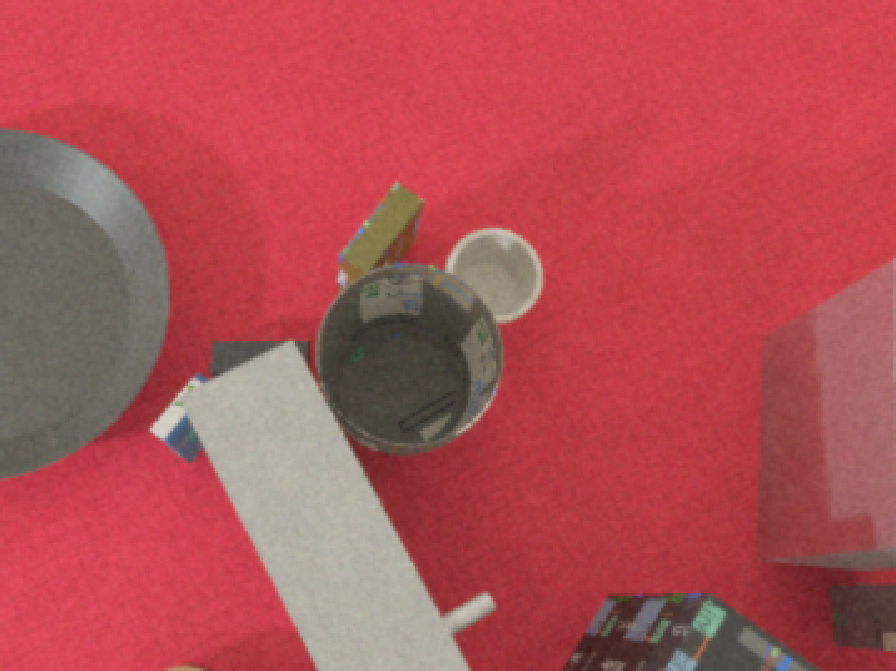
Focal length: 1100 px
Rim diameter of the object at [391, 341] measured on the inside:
8.5 centimeters
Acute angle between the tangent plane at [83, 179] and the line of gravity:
50 degrees
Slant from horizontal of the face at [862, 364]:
90 degrees
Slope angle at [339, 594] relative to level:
0 degrees
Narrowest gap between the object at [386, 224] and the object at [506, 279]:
2.3 centimeters
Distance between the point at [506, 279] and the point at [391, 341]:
7.4 centimeters
